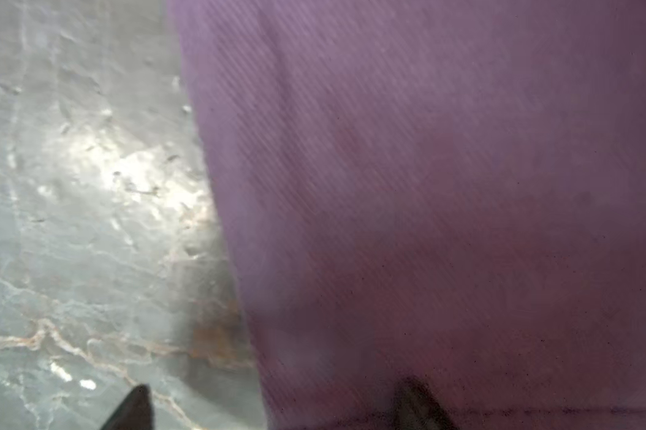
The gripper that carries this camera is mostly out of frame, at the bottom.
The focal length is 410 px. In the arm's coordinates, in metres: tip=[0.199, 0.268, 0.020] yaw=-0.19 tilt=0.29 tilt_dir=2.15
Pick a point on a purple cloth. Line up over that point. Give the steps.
Purple cloth: at (523, 35)
Where the gripper would land: (268, 398)
Offset right in the picture ≈ 0.045 m
Offset up in the picture ≈ 0.077 m
Picture right, in the arm's axes = (cos(yaw), sin(yaw)) = (cos(-0.19), sin(-0.19)) = (0.982, -0.189)
Picture up, in the arm's axes = (-sin(yaw), cos(yaw)) = (0.189, 0.982)
Move = offset right × picture right + offset up × picture up = 0.045 × (0.982, -0.189) + 0.077 × (0.189, 0.982) = (0.059, 0.067) m
New position = tip + move = (0.199, 0.268) + (0.059, 0.067) = (0.258, 0.335) m
Length of the move = √(0.059² + 0.067²) = 0.089 m
Lined up already (within 0.02 m)? 0.089 ≥ 0.02, so no
